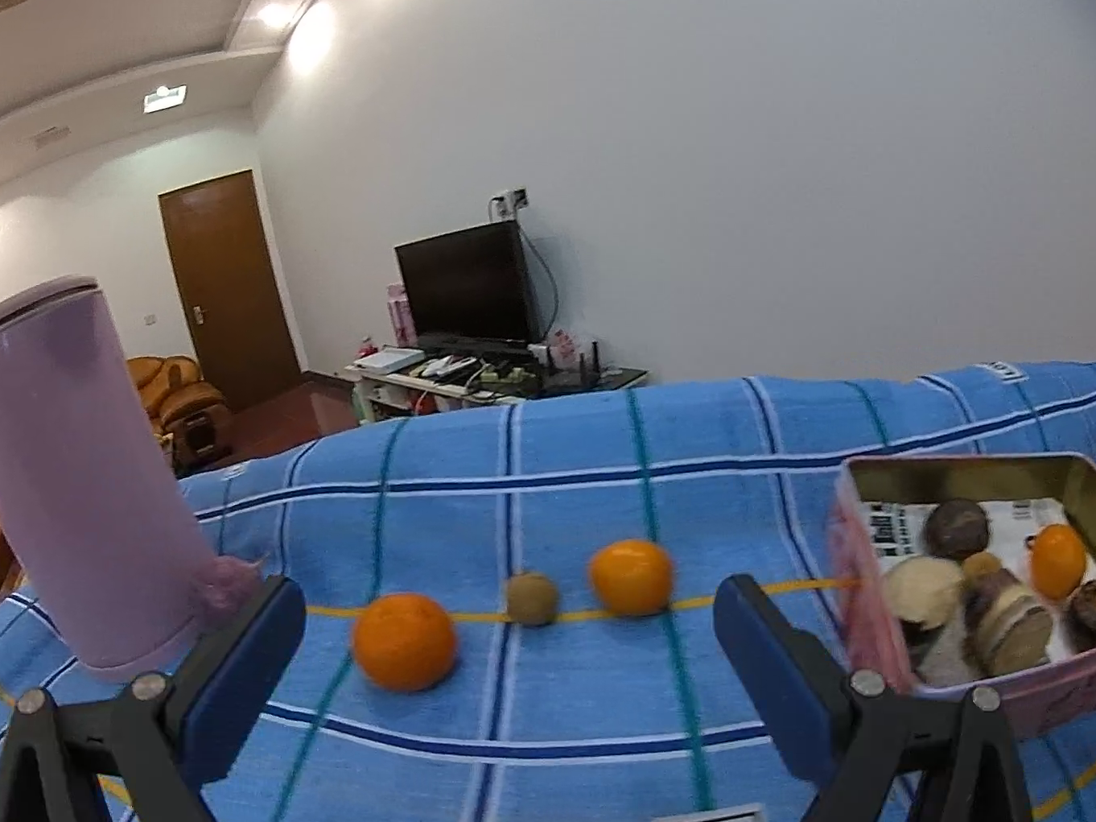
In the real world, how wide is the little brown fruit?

1.0 inches.

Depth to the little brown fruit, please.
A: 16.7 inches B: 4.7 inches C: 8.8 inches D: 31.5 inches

C: 8.8 inches

